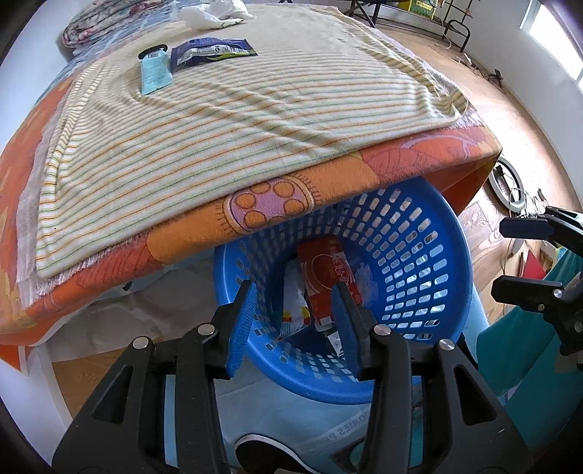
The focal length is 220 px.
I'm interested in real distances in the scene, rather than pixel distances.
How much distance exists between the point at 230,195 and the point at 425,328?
0.234 meters

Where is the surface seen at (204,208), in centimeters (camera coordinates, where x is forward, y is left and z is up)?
(13.0, 5.3, 1.3)

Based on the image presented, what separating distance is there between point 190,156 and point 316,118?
0.100 m

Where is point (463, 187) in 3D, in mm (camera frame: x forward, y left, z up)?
(339, -333, 83)

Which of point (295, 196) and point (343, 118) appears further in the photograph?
point (343, 118)

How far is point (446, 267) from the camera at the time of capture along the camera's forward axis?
0.686 ft

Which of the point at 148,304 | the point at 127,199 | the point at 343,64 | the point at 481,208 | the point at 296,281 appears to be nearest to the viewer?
the point at 127,199

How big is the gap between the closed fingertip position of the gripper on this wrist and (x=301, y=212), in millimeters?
48

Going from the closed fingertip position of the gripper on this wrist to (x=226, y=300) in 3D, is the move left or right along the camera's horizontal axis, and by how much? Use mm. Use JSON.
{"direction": "left", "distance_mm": 51}

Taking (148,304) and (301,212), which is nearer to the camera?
(301,212)

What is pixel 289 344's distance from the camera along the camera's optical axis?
11.74 inches

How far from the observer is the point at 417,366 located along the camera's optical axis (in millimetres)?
61

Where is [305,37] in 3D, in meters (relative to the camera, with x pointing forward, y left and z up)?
(0.231, -0.018, 0.272)

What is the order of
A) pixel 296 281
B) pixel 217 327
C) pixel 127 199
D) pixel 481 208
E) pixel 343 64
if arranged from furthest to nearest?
pixel 481 208 > pixel 296 281 > pixel 343 64 > pixel 127 199 > pixel 217 327

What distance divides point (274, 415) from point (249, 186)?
413 millimetres

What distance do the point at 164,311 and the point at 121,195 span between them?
0.356 metres

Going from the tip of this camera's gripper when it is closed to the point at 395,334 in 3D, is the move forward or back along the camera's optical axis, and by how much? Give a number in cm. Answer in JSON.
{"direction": "back", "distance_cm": 5.9}

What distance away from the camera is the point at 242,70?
0.587 ft

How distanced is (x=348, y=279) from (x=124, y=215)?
0.316 m

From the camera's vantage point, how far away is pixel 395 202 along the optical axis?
0.875ft

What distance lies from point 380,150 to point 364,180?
0.036 metres

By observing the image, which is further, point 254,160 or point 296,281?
point 296,281

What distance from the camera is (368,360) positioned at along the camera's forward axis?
0.066 metres

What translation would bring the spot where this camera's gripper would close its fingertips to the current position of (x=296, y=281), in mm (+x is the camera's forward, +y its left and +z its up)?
(226, -7, -48)

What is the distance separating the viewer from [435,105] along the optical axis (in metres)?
0.202

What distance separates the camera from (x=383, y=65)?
219 millimetres

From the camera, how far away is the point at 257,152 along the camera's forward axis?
0.478 ft
